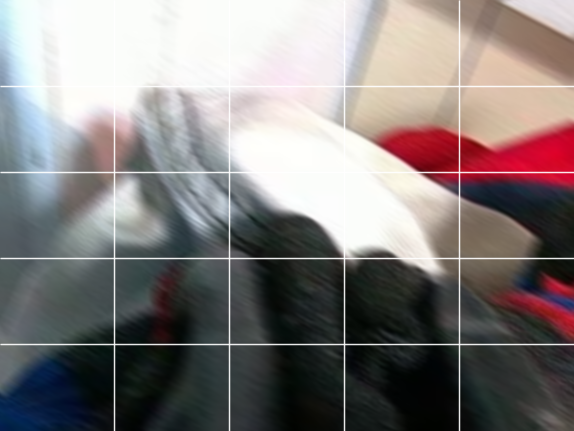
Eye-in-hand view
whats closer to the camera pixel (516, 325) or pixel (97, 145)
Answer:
Closer: pixel (516, 325)
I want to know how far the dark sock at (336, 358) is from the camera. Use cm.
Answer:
Somewhere near 7.3 centimetres.
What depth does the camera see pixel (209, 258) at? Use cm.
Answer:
Roughly 9.1 centimetres.
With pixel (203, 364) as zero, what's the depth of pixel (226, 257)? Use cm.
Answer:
About 2.5 centimetres.
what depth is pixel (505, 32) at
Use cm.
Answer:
That's 34.8 centimetres.
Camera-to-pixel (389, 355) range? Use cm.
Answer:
About 7.5 centimetres.
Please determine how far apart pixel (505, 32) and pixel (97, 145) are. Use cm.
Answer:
About 21.1 centimetres.
